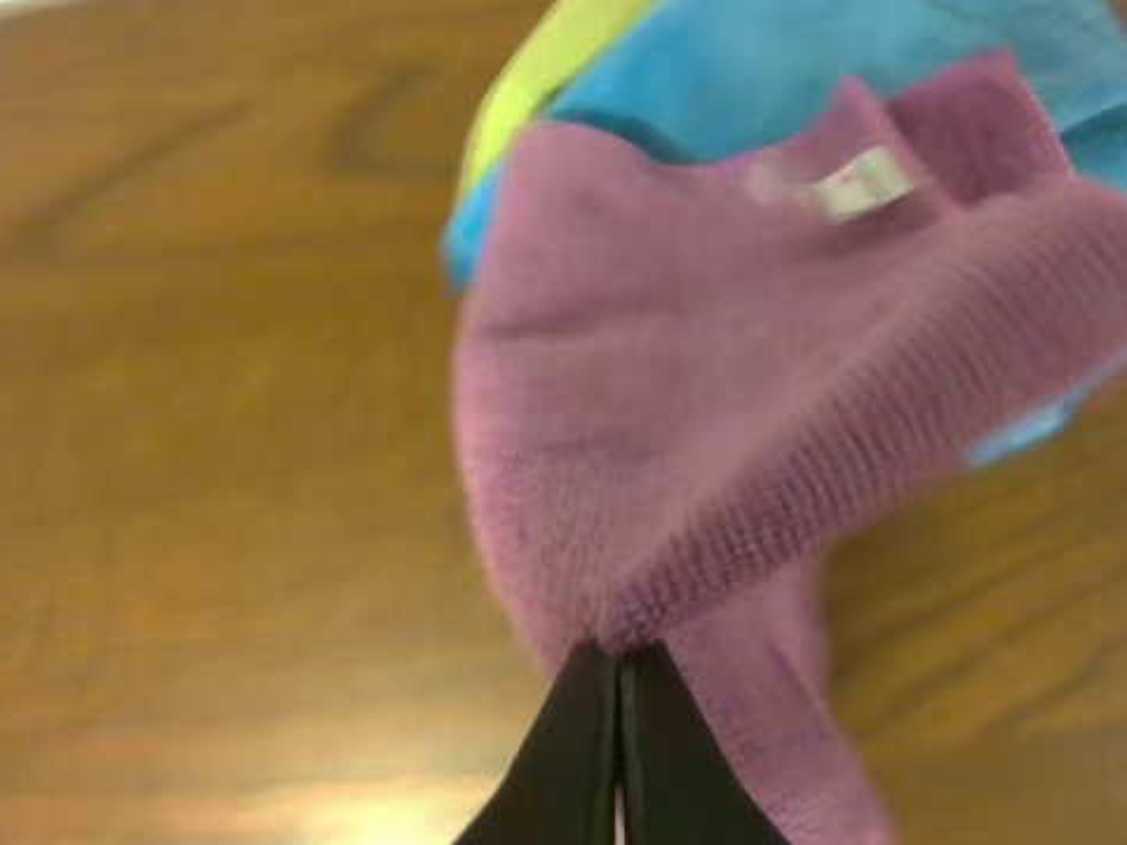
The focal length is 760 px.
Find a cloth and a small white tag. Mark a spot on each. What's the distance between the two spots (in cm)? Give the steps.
Cloth: at (714, 80), depth ~ 23.9 cm
Small white tag: at (872, 184), depth ~ 22.8 cm
Difference across the image ~ 5.8 cm
Depth difference = 23.9 - 22.8 = 1.1 cm
Total distance = sqrt(difference across the image**2 + depth difference**2) = sqrt(5.8**2 + 1.1**2) = 5.9 cm
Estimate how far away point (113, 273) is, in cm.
30.0
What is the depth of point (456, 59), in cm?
30.0
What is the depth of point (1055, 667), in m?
0.265
